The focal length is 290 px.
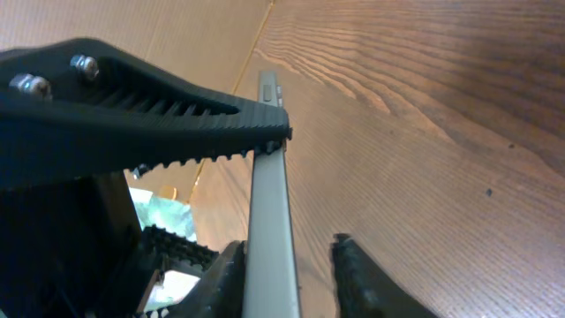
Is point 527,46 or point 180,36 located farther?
point 180,36

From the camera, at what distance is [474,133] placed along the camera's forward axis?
0.702ft

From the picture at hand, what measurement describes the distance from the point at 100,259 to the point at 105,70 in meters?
0.08

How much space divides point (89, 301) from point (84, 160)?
97 millimetres

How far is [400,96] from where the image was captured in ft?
0.93

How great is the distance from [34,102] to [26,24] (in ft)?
2.27

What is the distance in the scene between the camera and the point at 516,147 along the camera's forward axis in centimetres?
18.9

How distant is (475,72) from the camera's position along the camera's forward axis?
0.741ft

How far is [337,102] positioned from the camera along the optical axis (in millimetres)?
366

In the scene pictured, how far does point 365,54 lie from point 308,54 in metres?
0.14

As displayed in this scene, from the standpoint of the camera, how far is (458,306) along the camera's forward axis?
0.631 feet

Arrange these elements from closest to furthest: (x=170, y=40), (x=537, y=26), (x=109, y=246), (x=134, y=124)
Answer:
(x=134, y=124) < (x=109, y=246) < (x=537, y=26) < (x=170, y=40)

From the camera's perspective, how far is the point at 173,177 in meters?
0.79

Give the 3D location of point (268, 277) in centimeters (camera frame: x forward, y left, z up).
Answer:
(7.7, 0.3, -3.2)

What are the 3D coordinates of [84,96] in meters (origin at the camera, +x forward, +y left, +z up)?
(0.086, 0.059, 0.018)

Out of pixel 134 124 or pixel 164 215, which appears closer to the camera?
pixel 134 124

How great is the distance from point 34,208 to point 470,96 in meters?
0.27

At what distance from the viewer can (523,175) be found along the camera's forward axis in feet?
0.60

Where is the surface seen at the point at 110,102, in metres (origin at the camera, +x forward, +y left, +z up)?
(0.086, 0.051, 0.016)

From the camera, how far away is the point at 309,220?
13.81 inches

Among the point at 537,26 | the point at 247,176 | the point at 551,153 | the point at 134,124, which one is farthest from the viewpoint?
the point at 247,176

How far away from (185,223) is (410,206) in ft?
2.52

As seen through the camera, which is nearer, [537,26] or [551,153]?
[551,153]
